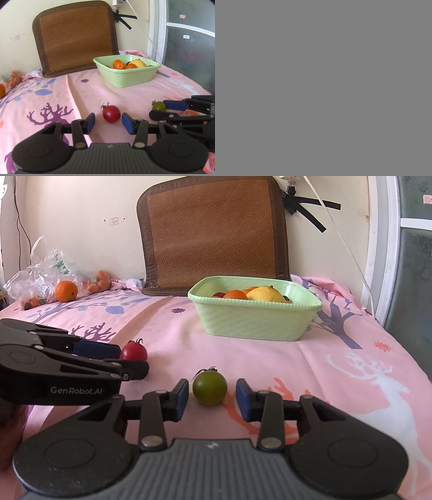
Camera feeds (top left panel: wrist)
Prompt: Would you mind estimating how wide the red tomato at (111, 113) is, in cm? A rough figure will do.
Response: 3 centimeters

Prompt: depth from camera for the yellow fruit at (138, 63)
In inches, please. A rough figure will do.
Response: 10 inches

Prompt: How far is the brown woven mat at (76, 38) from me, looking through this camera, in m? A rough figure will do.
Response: 0.39 meters

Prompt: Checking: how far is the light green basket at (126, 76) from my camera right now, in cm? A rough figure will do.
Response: 23 centimeters

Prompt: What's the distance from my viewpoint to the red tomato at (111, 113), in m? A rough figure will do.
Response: 0.15 meters

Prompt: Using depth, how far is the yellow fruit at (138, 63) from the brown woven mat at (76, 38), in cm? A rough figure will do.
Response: 31 centimeters

